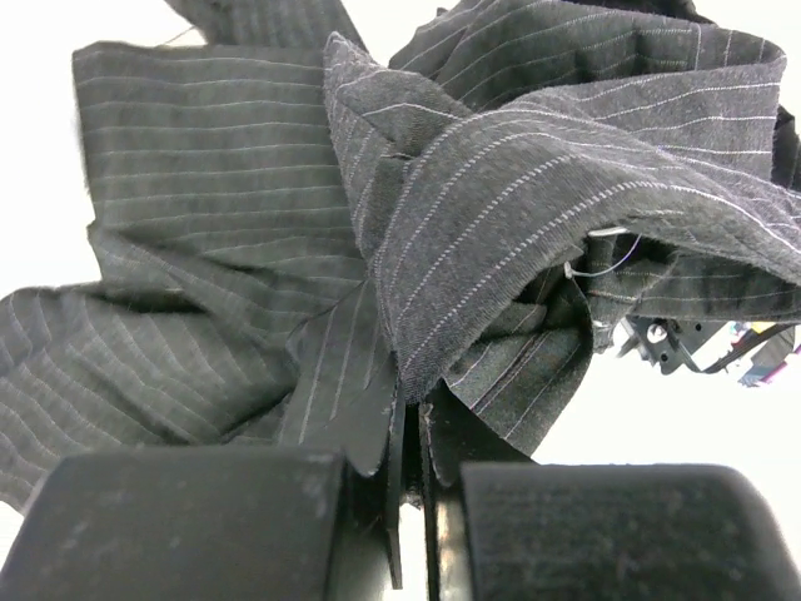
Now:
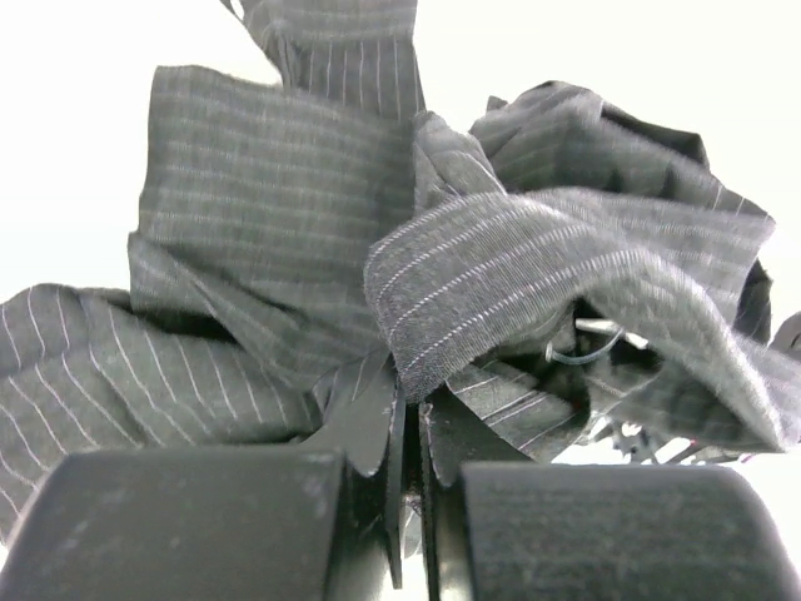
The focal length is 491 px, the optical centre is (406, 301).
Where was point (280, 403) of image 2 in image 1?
[263, 362]
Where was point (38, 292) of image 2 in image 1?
[18, 297]
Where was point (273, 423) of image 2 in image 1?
[263, 383]
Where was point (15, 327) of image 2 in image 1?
[3, 332]
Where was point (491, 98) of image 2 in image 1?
[439, 9]
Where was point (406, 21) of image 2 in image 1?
out of view
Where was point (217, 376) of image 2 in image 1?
[194, 346]
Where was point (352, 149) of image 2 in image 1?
[287, 96]
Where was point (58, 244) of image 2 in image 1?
[33, 251]
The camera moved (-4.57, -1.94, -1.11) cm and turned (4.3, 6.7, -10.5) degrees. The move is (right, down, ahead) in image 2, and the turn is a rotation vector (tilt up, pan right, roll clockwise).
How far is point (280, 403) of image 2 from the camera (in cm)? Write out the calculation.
In image 1: (263, 362)
Lens distortion: small
Without the rotation = (263, 362) rotated by (-4.3, -6.7, 10.5) degrees = (184, 369)
Parallax in x = 184 - 280 = -96 px
Pixels from centre = 184 - 406 = -222 px
Depth = (focal length * move right - pixels from centre * move ahead) / parallax = (491 * (-4.57) - (-222) * (-1.11)) / (-96) = (-2243.87 - 246.42) / (-96) = -2490.29 / (-96) = 25.9 cm
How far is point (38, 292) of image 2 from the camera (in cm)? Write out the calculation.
In image 1: (18, 297)
Lens distortion: small
Without the rotation = (18, 297) rotated by (-4.3, -6.7, 10.5) degrees = (-79, 251)
Parallax in x = -79 - 38 = -117 px
Pixels from centre = -79 - 406 = -485 px
Depth = (focal length * move right - pixels from centre * move ahead) / parallax = (491 * (-4.57) - (-485) * (-1.11)) / (-117) = (-2243.87 - 538.35) / (-117) = -2782.22 / (-117) = 23.8 cm
